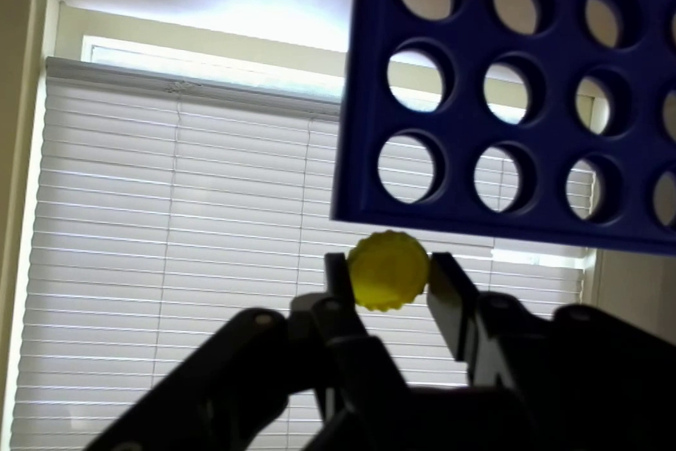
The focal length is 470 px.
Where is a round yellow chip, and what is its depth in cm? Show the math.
Position in the image: (387, 260)
Edge pixels: (382, 232), (397, 308)
Apparent size = √((397 − 382)² + (308 − 232)²) = 77 px
Real size ≈ 2.7 cm
Distance = focal length × real size / apparent size = 470 × 2.7 / 77 = 16.5 cm
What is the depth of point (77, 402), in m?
0.65
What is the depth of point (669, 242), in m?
0.18
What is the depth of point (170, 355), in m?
0.68
